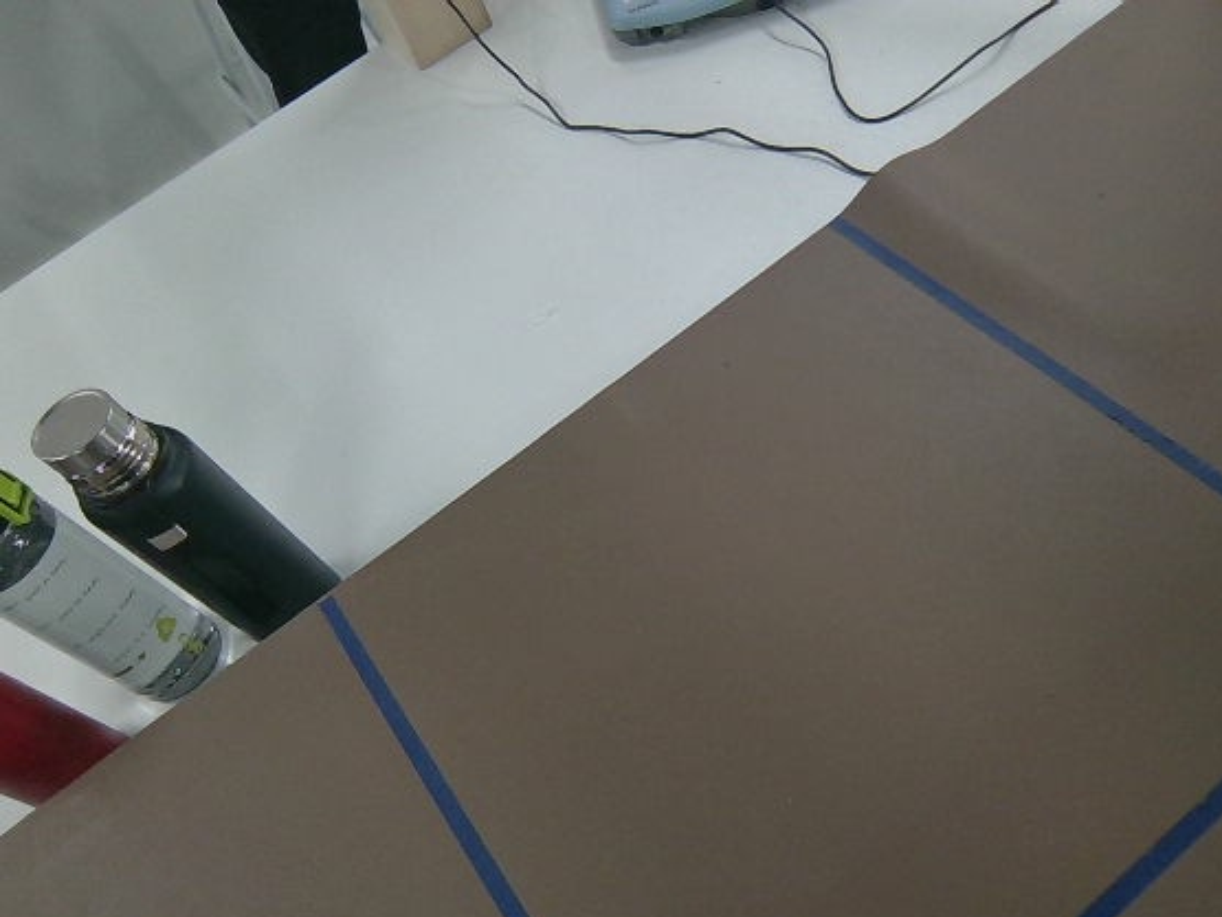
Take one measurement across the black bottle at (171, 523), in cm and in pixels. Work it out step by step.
Physical span ≈ 6.7 cm
Endpoints: (146, 559), (216, 464)
Span in pixels = √((216 - 146)² + (559 - 464)²) = 118 px
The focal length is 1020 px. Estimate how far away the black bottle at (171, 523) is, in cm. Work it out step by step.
Depth = focal length × physical span / span in pixels = 1020 × 6.7 / 118 = 57.9 cm
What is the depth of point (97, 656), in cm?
66.4
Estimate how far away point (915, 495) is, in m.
0.552
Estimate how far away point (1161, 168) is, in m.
0.632
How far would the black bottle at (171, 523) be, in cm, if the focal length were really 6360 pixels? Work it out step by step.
Depth = focal length × physical span / span in pixels = 6360 × 6.7 / 118 = 361.1 cm
